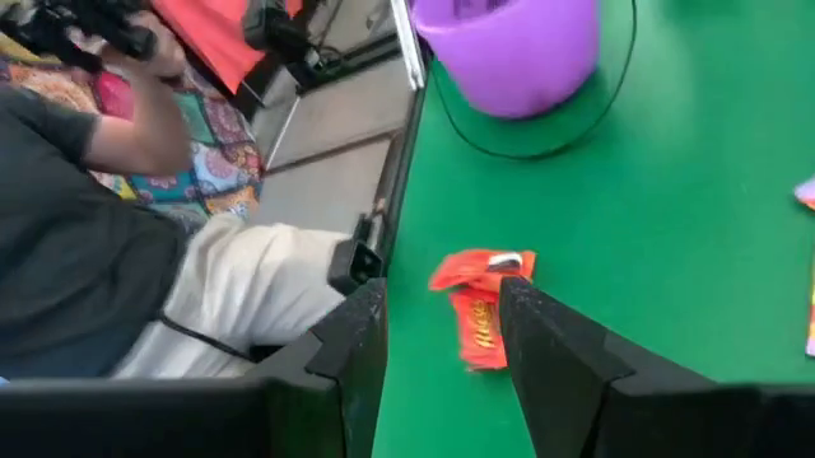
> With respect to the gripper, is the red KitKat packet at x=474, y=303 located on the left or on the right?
right
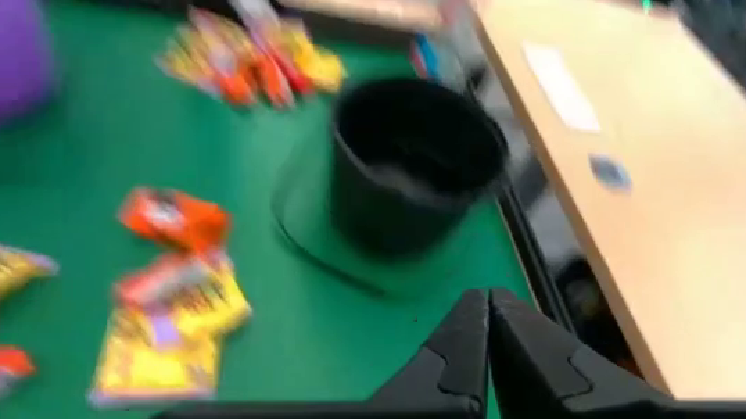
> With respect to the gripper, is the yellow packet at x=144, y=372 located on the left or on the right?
left
